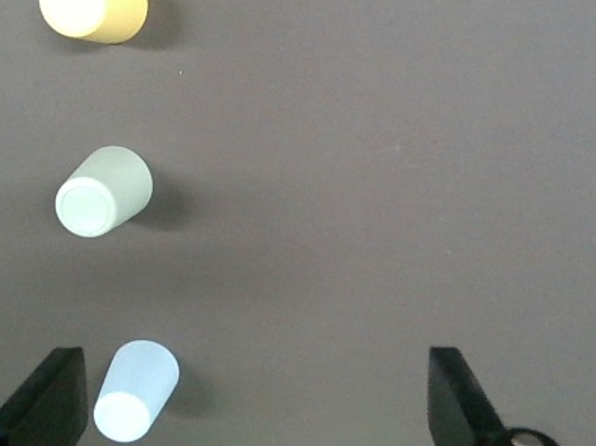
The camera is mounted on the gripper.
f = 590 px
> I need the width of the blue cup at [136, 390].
6.6 centimetres
